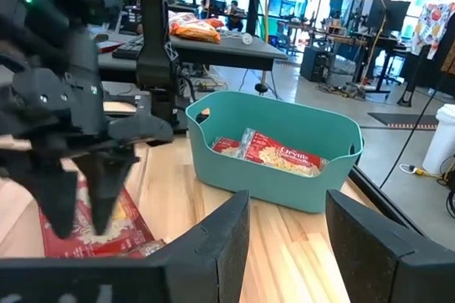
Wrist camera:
Q: Would you say the teal basket is wider than 34 centimetres?
A: no
